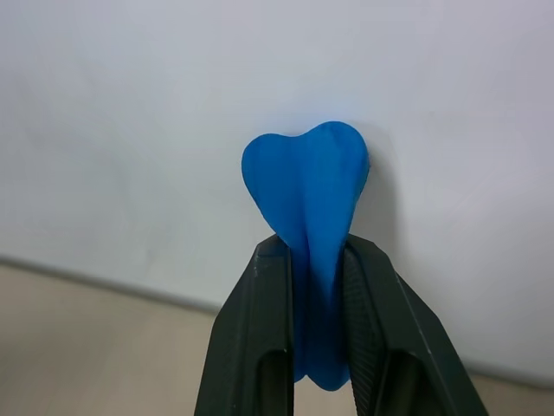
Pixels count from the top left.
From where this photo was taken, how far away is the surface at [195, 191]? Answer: 5.1 in or so.
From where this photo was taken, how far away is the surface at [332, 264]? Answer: 3.3 in or so.
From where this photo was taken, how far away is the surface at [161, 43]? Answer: 4.0 in or so.
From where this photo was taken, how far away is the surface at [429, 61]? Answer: 3.6 in or so.
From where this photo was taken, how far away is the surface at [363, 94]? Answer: 3.9 in or so.
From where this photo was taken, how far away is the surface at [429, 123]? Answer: 3.9 in or so.
